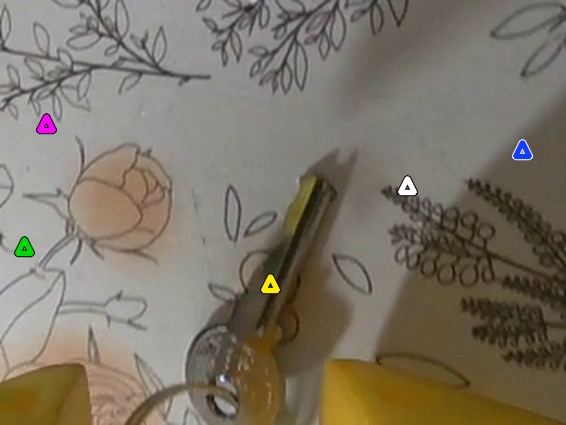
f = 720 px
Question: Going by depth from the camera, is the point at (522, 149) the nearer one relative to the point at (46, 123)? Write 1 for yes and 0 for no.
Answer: 1

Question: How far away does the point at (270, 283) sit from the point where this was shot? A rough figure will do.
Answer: The point at (270, 283) is at a depth of 4 inches.

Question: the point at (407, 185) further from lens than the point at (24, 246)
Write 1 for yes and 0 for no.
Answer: 0

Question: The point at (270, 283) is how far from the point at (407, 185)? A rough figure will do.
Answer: Measured in 3D, the distance from the point at (407, 185) to the point at (270, 283) is 1 inch.

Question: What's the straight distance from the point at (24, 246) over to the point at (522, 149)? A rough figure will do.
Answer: Going straight from the point at (24, 246) to the point at (522, 149) covers 3 inches.

